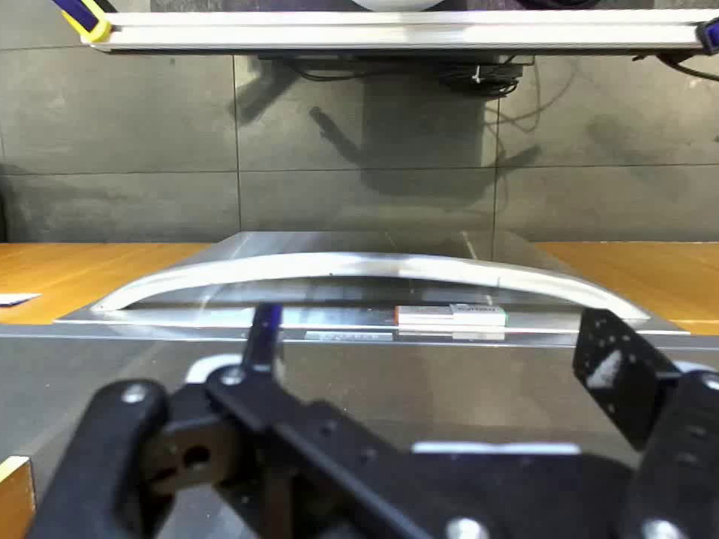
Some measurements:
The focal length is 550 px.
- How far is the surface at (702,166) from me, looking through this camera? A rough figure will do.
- 1.2m
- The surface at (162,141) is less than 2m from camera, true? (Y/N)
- Y
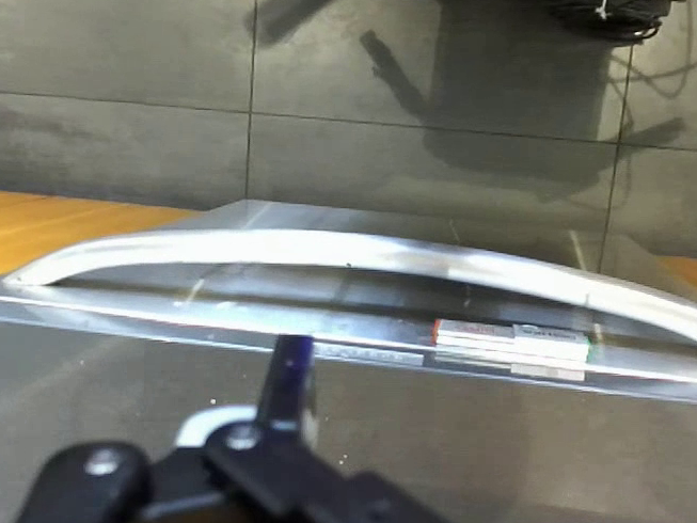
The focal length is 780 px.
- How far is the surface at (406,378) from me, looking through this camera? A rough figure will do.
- 0.5m
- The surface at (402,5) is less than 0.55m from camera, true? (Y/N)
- N
